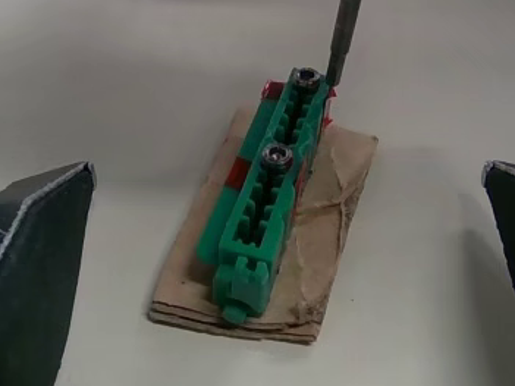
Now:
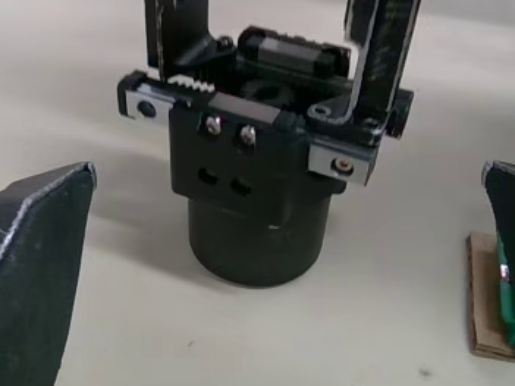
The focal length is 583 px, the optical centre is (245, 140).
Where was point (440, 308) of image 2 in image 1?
[124, 266]
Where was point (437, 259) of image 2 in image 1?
[139, 173]
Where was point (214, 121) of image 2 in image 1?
out of view
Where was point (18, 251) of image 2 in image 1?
on the gripper
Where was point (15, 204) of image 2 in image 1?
on the gripper
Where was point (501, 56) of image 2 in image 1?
out of view
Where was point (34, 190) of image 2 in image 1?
on the gripper
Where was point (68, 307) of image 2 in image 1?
on the gripper
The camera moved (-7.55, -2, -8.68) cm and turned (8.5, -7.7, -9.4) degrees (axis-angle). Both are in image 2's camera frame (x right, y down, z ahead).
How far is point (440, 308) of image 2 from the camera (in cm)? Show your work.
In image 1: (124, 266)
Lens distortion: small
With the camera's turn undone = (124, 266) rotated by (-8.5, 7.7, 9.4) degrees = (174, 340)
Shift in x = 174 - 440 = -266 px
Pixels from centre = 174 - 245 = -71 px
Depth = (focal length * move right - pixels from centre * move ahead) / shift = (583 * (-7.55) - (-71) * (-8.68)) / (-266) = (-4401.65 - 616.28) / (-266) = -5017.93 / (-266) = 18.9 cm
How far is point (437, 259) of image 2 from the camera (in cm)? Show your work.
In image 1: (139, 173)
Lens distortion: small
With the camera's turn undone = (139, 173) rotated by (-8.5, 7.7, 9.4) degrees = (206, 248)
Shift in x = 206 - 437 = -231 px
Pixels from centre = 206 - 245 = -39 px
Depth = (focal length * move right - pixels from centre * move ahead) / shift = (583 * (-7.55) - (-39) * (-8.68)) / (-231) = (-4401.65 - 338.52) / (-231) = -4740.17 / (-231) = 20.5 cm
